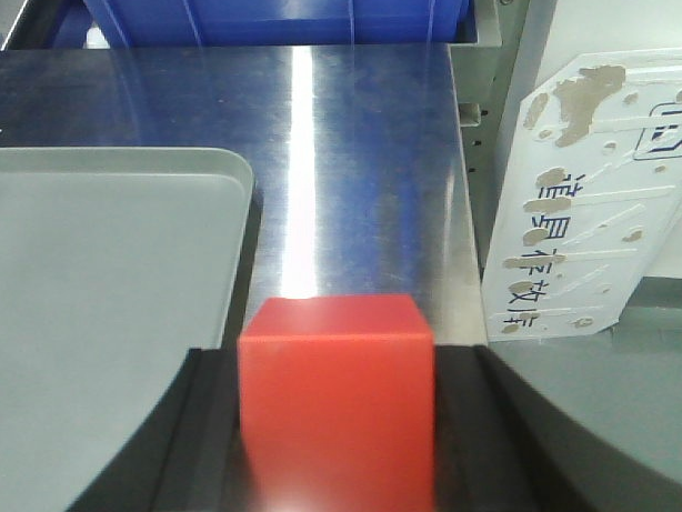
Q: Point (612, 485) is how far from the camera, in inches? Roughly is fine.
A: 3
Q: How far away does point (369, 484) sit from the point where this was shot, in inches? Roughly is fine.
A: 4
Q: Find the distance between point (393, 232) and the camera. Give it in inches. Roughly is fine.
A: 13
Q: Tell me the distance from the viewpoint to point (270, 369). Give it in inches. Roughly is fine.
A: 4
